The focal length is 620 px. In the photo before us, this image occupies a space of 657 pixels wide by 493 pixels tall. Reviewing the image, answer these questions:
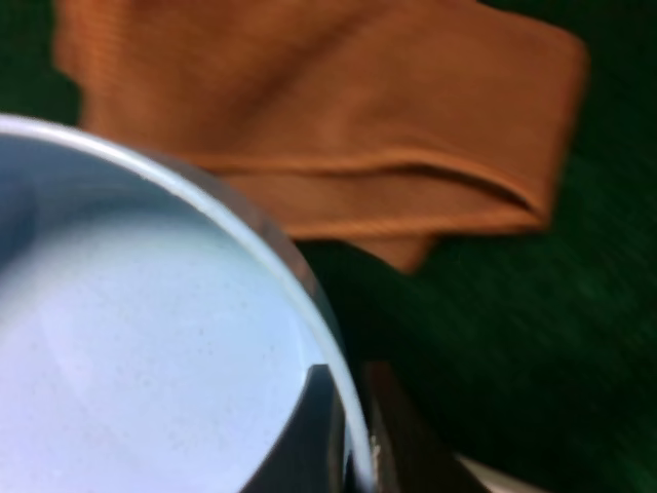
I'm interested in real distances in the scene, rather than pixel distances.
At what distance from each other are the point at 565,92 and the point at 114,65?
0.161 metres

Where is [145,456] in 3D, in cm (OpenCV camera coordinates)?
(-4.3, 4.9, 14.7)

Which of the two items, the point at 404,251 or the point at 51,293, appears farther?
the point at 404,251

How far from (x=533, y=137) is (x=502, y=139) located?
0.038ft

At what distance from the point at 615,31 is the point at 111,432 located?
0.224 metres

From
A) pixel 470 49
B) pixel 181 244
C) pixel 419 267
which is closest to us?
pixel 181 244

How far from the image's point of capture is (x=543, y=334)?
0.261 m

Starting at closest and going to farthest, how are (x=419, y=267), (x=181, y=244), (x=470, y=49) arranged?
(x=181, y=244) → (x=470, y=49) → (x=419, y=267)

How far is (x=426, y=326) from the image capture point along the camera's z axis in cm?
25.8

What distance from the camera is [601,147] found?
0.817 feet

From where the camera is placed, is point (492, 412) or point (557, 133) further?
point (492, 412)

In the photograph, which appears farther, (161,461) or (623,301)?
(623,301)

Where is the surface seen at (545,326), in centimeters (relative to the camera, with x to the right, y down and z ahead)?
(8.9, 3.3, 26.1)

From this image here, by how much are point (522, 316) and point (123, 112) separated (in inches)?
6.93

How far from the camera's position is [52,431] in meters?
0.147

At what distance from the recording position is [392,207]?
23.2 cm

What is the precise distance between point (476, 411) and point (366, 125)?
12.8 cm

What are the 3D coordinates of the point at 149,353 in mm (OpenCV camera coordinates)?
(-42, 25, 146)

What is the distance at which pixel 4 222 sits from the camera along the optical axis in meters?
0.141

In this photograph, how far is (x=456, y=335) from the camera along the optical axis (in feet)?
0.851

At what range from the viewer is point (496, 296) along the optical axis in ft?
0.845

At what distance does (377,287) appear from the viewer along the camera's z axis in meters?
0.255

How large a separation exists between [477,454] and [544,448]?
0.029 meters
